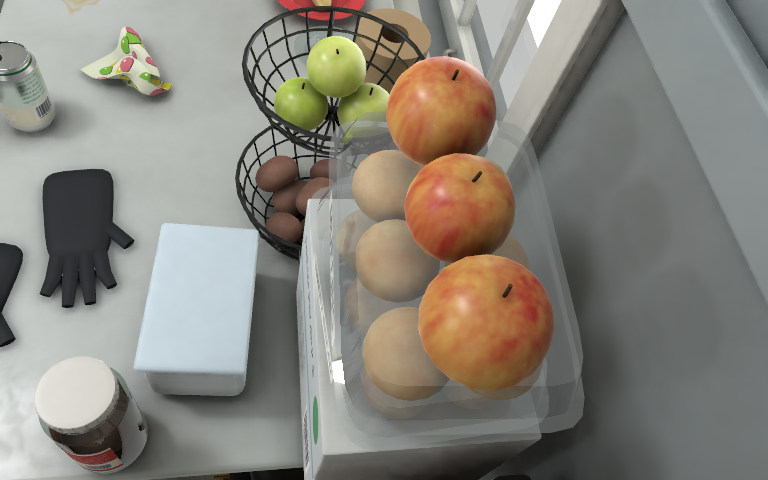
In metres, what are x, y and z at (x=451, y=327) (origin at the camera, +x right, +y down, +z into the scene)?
(0.038, 0.050, 0.348)

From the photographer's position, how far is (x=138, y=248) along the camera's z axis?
0.824 meters

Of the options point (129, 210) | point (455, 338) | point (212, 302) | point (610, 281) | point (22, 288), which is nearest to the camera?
point (455, 338)

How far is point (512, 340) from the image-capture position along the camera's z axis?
1.118 ft

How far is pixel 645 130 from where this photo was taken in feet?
1.677

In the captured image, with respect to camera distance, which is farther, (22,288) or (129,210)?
(129,210)

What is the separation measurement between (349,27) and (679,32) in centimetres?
78.8

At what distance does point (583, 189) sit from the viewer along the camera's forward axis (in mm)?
608

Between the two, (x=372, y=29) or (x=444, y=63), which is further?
(x=372, y=29)

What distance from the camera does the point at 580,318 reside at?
2.015 ft

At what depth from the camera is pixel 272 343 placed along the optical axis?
78.6 centimetres

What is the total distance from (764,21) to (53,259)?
0.792m

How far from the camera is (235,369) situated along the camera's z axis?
0.657 metres

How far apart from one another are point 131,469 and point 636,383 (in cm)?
53.8

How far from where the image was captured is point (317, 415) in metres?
0.553

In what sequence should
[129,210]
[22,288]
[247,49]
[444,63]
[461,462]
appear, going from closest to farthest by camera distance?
1. [444,63]
2. [461,462]
3. [247,49]
4. [22,288]
5. [129,210]

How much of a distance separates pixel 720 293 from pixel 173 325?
0.529m

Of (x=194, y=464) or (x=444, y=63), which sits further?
(x=194, y=464)

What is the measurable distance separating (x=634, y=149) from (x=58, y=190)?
0.729 m

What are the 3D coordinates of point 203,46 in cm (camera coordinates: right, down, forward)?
(-30.8, -33.1, 104.4)

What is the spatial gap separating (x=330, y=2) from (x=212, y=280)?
0.655m

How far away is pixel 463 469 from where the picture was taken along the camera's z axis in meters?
0.641

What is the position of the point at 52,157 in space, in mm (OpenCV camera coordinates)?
(-475, -118, 875)
